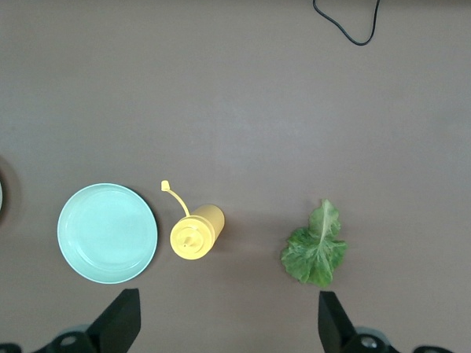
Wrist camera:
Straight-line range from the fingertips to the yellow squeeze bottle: 28.1 centimeters.
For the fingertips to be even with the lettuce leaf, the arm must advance 40.9 centimeters.
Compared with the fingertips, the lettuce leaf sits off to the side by 13.0 centimeters right.
